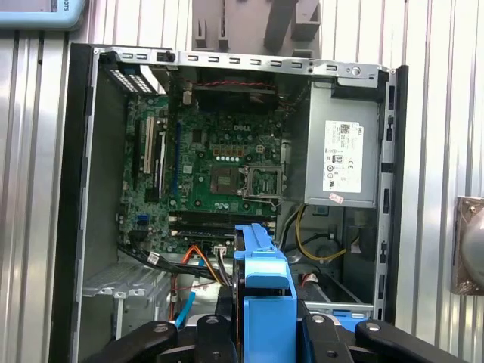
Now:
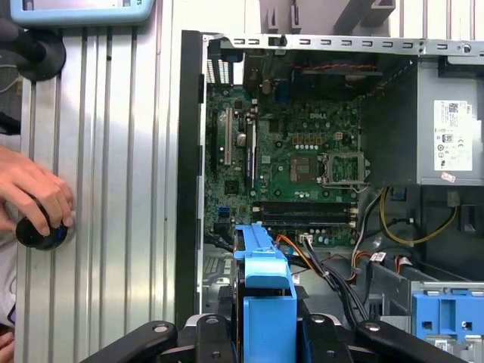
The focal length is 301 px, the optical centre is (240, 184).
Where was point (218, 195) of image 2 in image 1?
[138, 203]
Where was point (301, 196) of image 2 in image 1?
[220, 207]
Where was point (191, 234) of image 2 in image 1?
[71, 244]
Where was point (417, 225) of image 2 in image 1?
[338, 241]
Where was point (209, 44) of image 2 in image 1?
[100, 56]
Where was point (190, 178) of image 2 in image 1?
[73, 190]
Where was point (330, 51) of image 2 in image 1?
[218, 68]
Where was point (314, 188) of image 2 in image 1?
[235, 200]
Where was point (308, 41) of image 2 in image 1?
[196, 57]
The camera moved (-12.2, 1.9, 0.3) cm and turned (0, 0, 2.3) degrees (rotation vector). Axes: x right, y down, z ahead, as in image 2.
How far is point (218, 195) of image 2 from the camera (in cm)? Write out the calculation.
In image 1: (138, 203)
Lens distortion: small
Corrected for the turn = (138, 203) rotated by (0, 0, -2.3) degrees = (139, 207)
Parallax in x = 139 - 218 = -79 px
Pixels from centre = 139 - 240 = -101 px
Depth = (focal length · move right - pixels from centre · move ahead) / parallax = (301 · (-12.2) - (-101) · 0.3) / (-79) = (-3672.2 - (-30.3)) / (-79) = -3641.9 / (-79) = 46.1 cm
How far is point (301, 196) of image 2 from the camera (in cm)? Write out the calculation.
In image 1: (220, 207)
Lens distortion: small
Corrected for the turn = (220, 207) rotated by (0, 0, -2.3) degrees = (221, 208)
Parallax in x = 221 - 301 = -80 px
Pixels from centre = 221 - 240 = -19 px
Depth = (focal length · move right - pixels from centre · move ahead) / parallax = (301 · (-12.2) - (-19) · 0.3) / (-80) = (-3672.2 - (-5.7)) / (-80) = -3666.5 / (-80) = 45.8 cm
